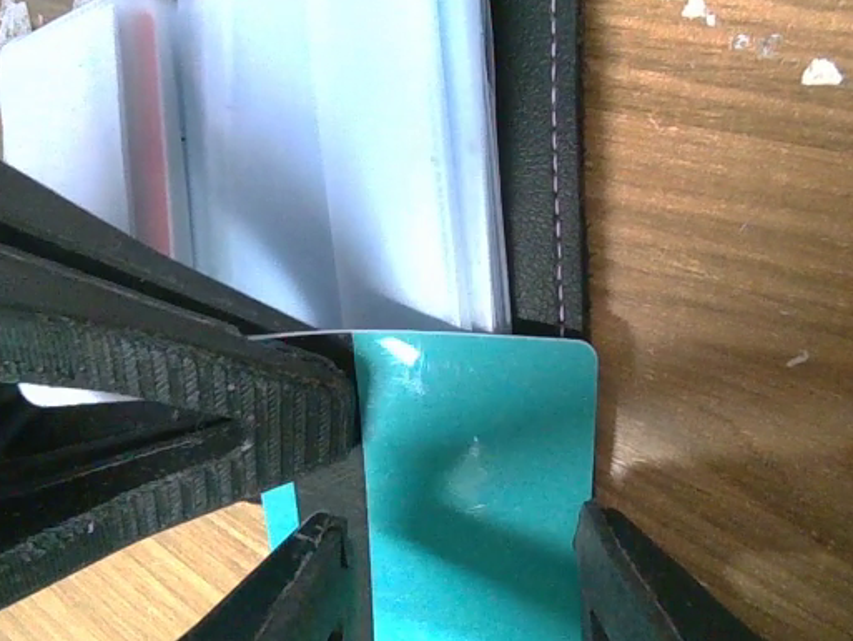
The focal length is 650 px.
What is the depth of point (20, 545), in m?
0.09
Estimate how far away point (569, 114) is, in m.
0.09
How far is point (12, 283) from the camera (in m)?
0.07
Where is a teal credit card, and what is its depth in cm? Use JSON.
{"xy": [478, 422], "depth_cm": 9.3}
